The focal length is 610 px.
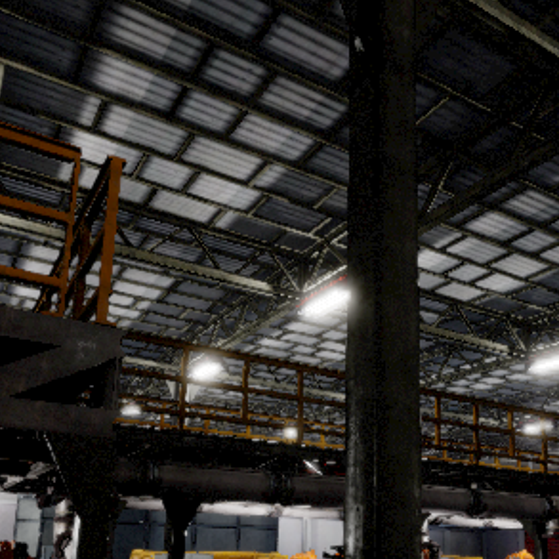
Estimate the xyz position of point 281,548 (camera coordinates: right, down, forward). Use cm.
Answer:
(13, 1673, 3534)

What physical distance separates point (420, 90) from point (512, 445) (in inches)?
269

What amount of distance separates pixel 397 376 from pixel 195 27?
19.8ft

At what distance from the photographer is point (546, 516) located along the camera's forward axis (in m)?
10.9

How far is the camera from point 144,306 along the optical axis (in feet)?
59.1

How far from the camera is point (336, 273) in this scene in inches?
511

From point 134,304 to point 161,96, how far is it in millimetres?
8824

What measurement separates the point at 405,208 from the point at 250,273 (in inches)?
421

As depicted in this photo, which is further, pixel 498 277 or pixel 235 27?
pixel 498 277

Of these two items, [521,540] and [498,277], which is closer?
[498,277]

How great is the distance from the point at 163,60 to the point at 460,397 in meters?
7.58

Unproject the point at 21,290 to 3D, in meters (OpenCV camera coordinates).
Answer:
(-7.08, 0.47, 17.29)

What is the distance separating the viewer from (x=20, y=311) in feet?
13.7

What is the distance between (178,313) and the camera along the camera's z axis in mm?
18475

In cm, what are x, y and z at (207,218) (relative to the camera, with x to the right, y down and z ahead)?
(-149, -112, 1328)

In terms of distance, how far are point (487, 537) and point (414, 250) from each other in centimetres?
4551

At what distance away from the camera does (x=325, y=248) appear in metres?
13.8

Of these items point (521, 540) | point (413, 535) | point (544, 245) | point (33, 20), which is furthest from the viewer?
point (521, 540)

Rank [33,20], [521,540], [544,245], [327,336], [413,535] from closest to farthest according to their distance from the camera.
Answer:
[413,535] → [33,20] → [544,245] → [327,336] → [521,540]

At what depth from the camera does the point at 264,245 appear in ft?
46.1

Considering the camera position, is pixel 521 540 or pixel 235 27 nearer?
pixel 235 27

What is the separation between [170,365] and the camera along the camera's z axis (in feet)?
65.6

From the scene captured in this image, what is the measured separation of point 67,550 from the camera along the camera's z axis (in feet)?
23.7
